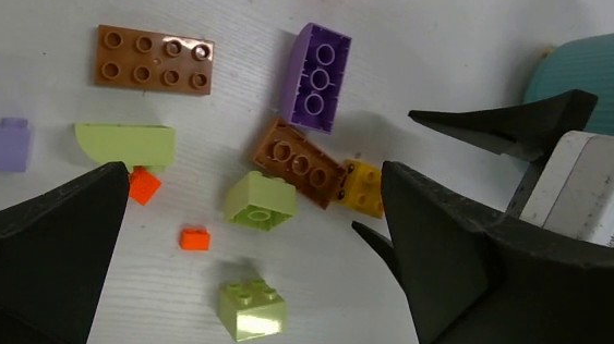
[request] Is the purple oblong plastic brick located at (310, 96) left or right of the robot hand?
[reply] Right.
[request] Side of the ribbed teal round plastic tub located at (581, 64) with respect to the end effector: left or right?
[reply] Right.
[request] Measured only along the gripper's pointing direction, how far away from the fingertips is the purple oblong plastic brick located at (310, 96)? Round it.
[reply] 10 cm.
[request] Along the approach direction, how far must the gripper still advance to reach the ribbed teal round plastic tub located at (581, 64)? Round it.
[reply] 16 cm.
